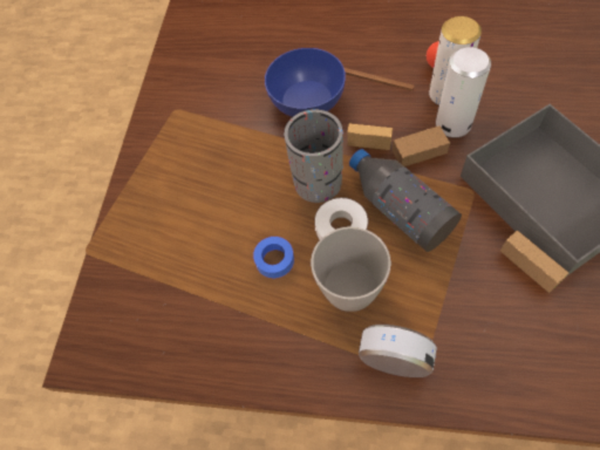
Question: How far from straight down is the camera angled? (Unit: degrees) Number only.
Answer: 29

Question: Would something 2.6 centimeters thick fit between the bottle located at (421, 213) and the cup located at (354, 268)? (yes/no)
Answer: yes

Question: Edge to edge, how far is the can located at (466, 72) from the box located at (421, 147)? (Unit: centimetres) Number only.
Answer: 0.6

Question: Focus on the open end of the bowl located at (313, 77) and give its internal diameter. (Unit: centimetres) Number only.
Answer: 12.1

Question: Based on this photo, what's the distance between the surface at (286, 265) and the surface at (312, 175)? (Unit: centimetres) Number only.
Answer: 12.4

